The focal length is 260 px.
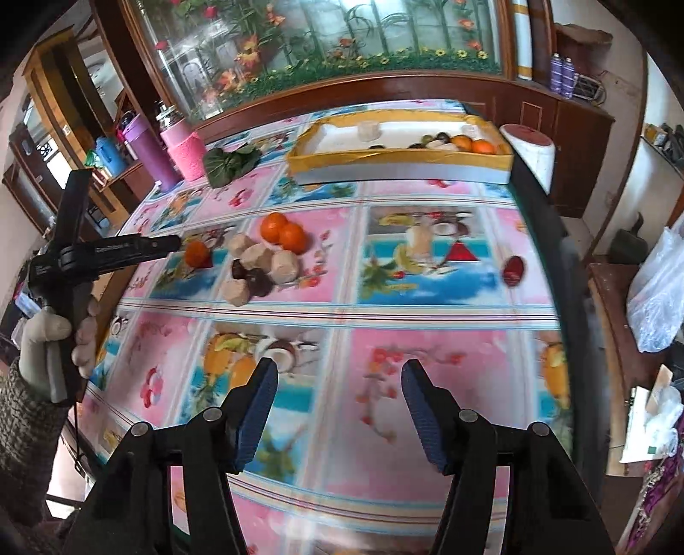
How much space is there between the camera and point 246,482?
14.9 cm

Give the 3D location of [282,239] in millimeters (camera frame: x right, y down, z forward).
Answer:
(-55, -55, 254)

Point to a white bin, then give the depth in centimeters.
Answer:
(530,154), 71.3 centimeters

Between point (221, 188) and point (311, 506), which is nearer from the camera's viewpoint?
point (311, 506)

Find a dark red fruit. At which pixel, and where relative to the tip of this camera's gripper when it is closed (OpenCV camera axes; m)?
[511,267], offset (0.144, -0.059, 0.054)

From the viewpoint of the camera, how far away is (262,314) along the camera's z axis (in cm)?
23.7

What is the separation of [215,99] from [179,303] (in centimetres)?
143.7

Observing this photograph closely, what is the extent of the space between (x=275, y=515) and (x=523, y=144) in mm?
1215

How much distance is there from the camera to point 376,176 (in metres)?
0.308

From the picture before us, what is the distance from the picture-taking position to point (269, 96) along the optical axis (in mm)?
1010

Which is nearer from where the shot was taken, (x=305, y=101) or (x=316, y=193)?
(x=316, y=193)

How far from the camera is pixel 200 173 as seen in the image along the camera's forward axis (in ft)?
1.598

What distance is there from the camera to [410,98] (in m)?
0.938

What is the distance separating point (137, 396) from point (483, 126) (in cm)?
60.2

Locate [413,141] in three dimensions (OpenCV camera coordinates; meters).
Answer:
(0.123, -0.250, 0.363)

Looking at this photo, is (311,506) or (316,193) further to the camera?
(316,193)

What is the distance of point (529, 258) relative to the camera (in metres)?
0.202

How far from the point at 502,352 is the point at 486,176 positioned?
223mm

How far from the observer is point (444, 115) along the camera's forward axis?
354 mm
